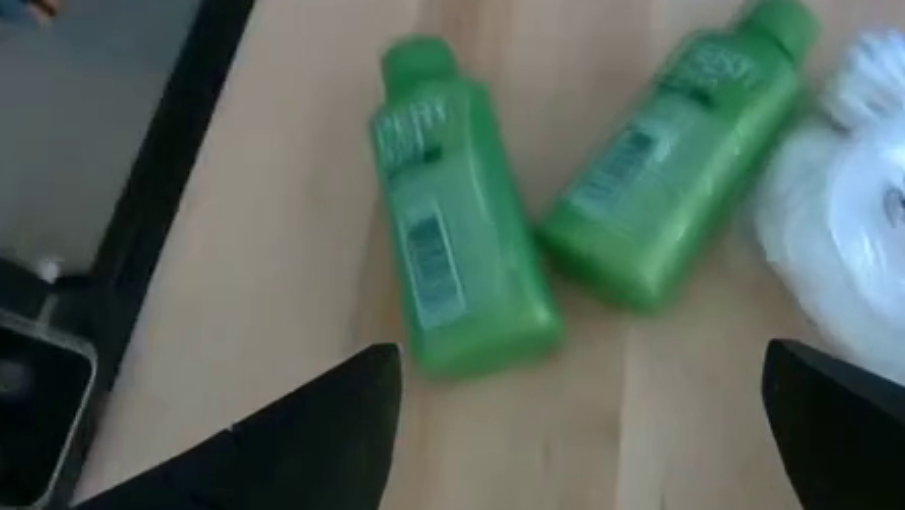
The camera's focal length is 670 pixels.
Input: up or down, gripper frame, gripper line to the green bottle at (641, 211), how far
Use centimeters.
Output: 1.2 cm up
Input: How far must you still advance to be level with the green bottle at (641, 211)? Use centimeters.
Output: 5.7 cm
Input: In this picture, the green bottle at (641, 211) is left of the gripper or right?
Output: Right
